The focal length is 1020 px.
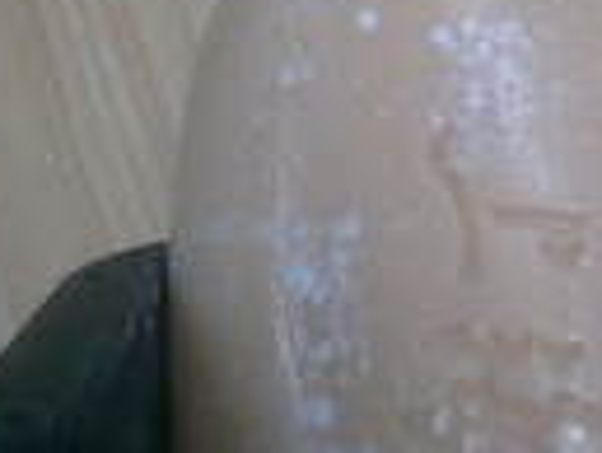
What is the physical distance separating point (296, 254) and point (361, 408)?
1.3cm

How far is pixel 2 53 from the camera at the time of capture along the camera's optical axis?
0.200m

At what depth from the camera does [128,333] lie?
80mm

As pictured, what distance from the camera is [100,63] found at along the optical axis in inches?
7.77

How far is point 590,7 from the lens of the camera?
8.2 centimetres

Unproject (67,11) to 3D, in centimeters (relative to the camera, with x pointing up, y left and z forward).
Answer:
(4.1, 4.4, 20.1)

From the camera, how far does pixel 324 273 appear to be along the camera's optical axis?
78 millimetres

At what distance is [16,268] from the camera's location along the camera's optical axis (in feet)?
0.620

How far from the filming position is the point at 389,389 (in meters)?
0.074

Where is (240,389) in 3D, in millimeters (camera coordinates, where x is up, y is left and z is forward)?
(-13, 5, 79)

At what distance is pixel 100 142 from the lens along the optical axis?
19.4 centimetres

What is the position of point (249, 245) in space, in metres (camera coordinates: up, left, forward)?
(-0.002, 0.004, 0.081)

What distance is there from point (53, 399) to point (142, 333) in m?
0.015

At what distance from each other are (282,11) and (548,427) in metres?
0.041

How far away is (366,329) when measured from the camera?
0.075 metres
